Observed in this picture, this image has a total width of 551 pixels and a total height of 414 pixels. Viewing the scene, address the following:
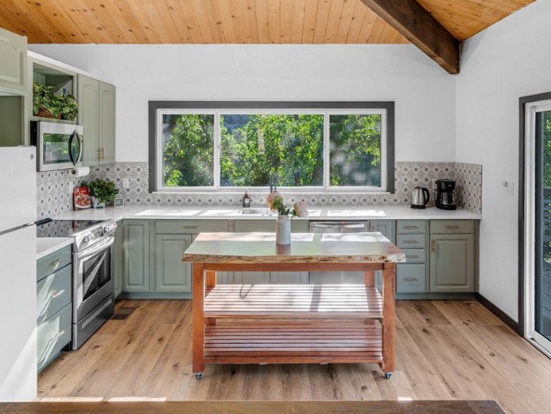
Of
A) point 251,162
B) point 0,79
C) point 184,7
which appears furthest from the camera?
point 251,162

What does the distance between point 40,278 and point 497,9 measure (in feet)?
13.0

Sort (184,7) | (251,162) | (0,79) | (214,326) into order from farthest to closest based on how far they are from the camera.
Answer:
(251,162) > (184,7) > (214,326) > (0,79)

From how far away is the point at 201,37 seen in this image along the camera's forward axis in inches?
199

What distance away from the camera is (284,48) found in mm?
5193

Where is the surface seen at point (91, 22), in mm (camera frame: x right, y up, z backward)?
(-1837, 1845, -4776)

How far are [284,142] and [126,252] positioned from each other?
2.07 m

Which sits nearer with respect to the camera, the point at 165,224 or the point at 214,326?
the point at 214,326

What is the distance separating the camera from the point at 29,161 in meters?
2.74

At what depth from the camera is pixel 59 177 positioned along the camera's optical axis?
4.60 metres

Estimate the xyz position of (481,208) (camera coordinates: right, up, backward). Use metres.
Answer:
(2.01, -0.01, -4.60)

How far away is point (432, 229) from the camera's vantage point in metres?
4.69

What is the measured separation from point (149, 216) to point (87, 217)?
0.55m

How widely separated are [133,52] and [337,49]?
7.34 ft

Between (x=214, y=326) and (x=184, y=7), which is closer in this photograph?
(x=214, y=326)

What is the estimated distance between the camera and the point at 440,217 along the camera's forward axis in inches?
181

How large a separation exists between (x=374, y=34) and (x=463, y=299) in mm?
2885

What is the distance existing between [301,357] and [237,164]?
8.98 feet

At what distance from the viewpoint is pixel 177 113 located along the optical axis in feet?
17.7

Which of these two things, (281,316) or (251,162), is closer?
(281,316)

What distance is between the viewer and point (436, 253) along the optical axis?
472 centimetres

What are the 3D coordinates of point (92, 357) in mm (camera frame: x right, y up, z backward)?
(-1331, -1096, -3570)

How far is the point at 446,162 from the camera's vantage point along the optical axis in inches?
208
